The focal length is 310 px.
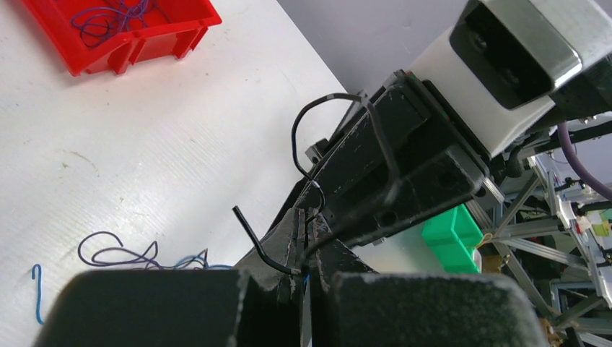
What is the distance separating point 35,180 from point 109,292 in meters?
0.35

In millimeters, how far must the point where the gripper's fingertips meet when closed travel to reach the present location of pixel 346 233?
22

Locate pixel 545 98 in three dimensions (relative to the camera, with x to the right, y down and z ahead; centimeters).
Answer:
(9.5, -3.1, 12.4)

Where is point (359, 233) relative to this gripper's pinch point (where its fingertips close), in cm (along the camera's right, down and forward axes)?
(2.6, 0.9, 0.3)

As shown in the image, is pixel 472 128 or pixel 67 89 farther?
pixel 67 89

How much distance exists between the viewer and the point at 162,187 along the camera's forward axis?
36.6 cm

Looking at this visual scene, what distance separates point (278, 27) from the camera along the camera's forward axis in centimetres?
59.8

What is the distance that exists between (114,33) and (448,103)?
1.330 ft

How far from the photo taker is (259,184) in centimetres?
46.3

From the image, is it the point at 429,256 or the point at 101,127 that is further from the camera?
the point at 429,256

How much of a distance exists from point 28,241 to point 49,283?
0.135ft

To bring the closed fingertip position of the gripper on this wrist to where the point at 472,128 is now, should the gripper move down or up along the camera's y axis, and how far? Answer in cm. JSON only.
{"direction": "up", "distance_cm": 4.1}

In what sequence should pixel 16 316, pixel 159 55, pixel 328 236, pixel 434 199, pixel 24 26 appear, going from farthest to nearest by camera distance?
pixel 159 55
pixel 24 26
pixel 16 316
pixel 434 199
pixel 328 236

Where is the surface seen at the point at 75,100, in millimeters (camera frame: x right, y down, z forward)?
(-250, -81, 330)

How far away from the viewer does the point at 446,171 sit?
0.14m

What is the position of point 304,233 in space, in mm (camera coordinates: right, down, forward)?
(-2, 20, 108)

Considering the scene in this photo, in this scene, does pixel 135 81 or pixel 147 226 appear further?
pixel 135 81

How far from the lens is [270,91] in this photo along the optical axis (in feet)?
1.75

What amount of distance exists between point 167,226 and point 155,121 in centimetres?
13.1

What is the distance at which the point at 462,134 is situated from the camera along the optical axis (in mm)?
142

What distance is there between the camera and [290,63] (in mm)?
592

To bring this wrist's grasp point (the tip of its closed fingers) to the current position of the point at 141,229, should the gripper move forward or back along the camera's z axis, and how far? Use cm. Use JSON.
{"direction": "forward", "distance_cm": 18.8}

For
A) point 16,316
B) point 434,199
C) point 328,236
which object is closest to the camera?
point 328,236

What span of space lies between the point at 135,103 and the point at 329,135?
0.34 meters

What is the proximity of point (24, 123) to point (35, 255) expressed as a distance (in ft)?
0.41

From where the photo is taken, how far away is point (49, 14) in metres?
0.30

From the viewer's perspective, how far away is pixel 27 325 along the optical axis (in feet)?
0.85
